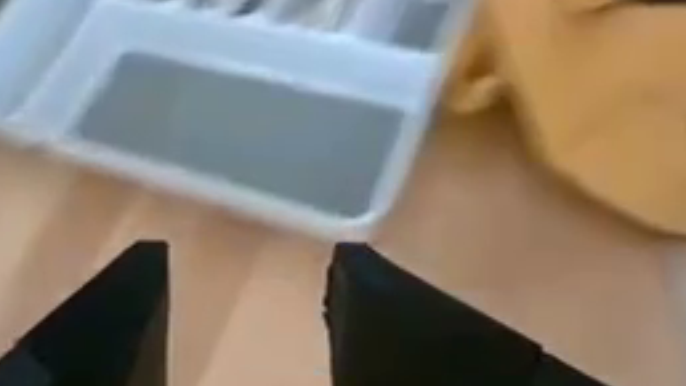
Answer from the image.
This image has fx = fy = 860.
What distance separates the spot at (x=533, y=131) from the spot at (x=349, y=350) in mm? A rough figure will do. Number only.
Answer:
429
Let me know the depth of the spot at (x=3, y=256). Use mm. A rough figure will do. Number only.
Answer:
513
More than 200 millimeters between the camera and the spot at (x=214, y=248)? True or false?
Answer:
True
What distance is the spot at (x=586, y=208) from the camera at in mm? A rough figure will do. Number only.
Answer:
512
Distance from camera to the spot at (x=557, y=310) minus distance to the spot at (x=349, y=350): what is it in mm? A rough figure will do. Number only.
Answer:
383
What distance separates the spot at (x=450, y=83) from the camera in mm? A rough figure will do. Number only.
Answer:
516
